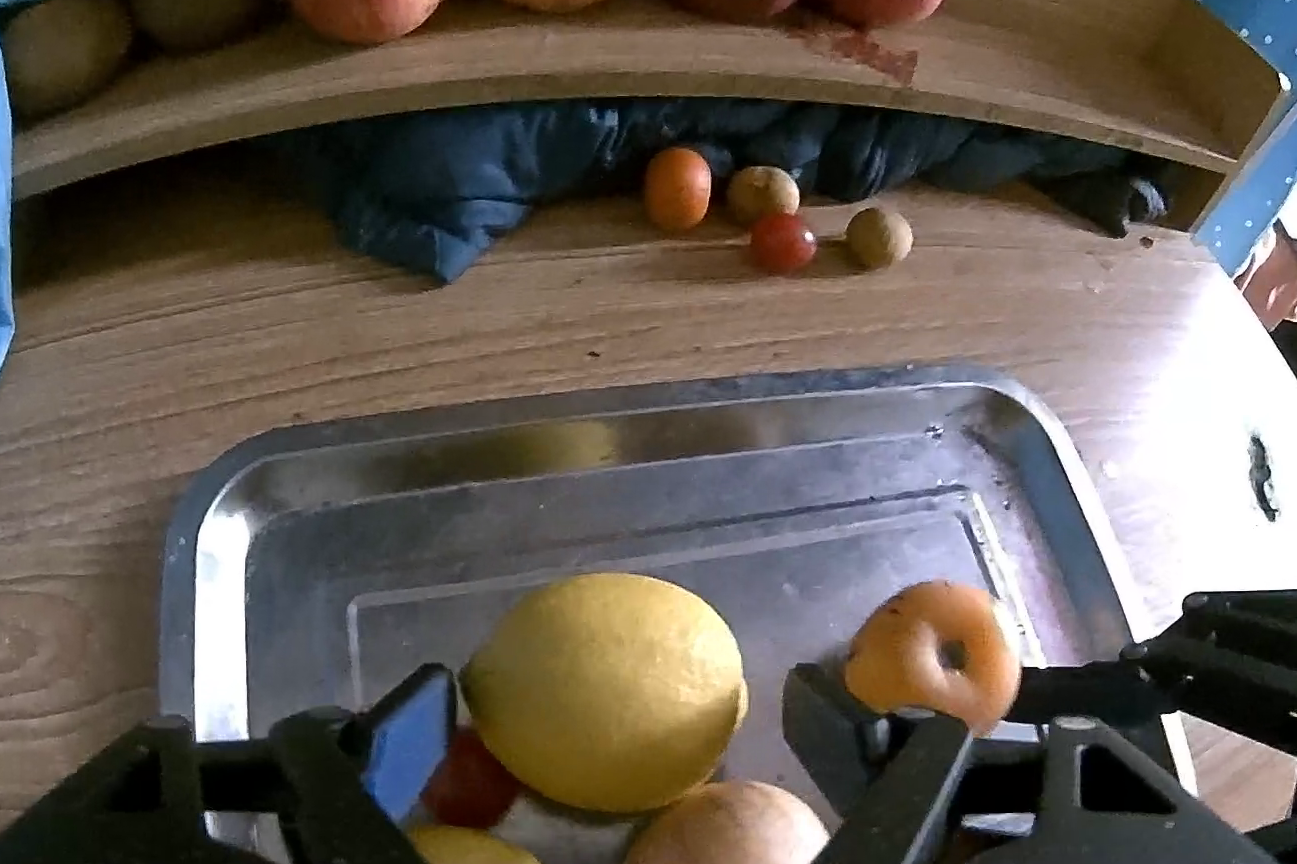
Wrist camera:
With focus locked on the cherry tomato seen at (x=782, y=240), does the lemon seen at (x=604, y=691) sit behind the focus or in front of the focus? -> in front of the focus
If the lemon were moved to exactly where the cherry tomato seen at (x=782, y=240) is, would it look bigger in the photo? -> no
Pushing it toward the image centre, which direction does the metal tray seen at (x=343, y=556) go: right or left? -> right
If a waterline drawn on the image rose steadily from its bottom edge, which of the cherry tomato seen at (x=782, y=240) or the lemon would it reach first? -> the lemon
